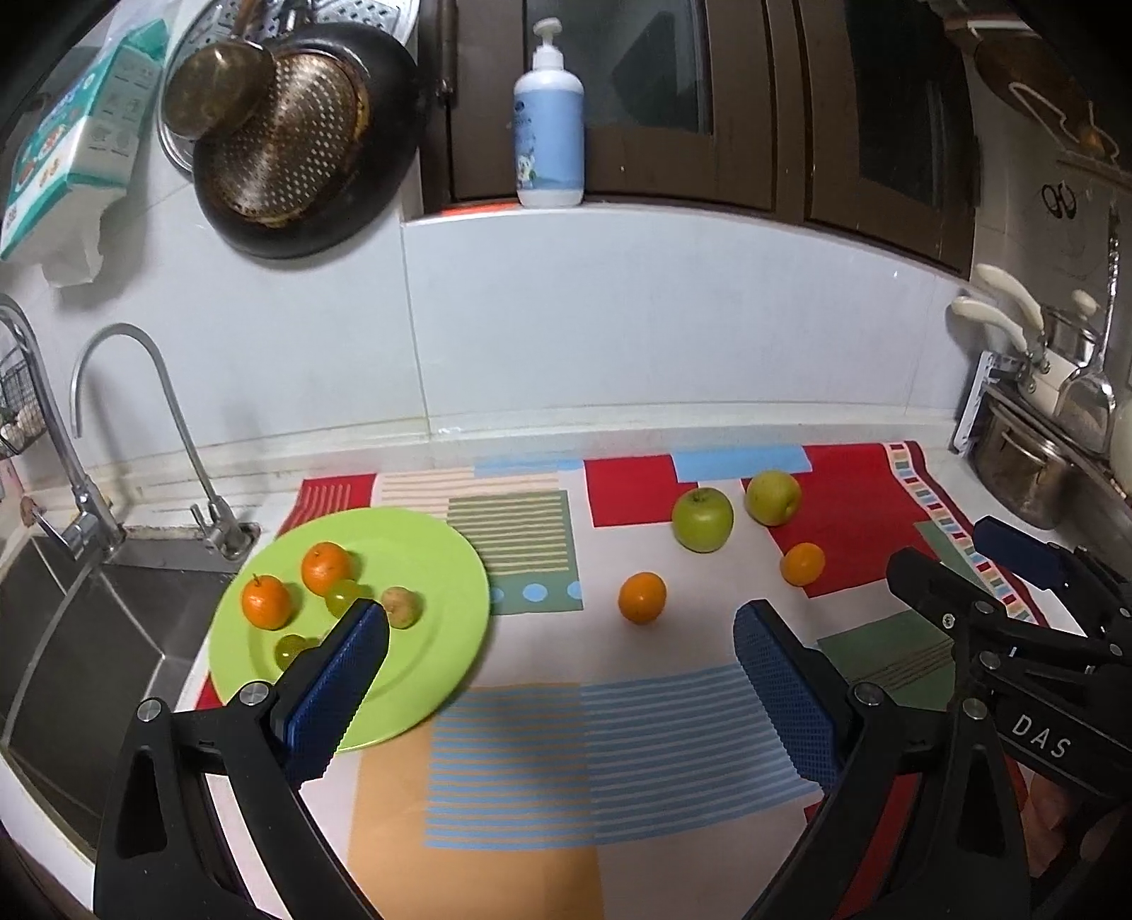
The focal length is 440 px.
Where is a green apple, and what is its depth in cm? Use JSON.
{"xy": [701, 512], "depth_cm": 31.2}
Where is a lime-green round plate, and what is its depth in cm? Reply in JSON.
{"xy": [414, 550], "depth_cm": 32.2}
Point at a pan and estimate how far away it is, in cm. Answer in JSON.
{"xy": [320, 158], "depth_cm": 22.1}
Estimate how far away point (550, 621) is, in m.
0.282
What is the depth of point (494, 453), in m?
0.415
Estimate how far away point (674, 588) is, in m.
0.302
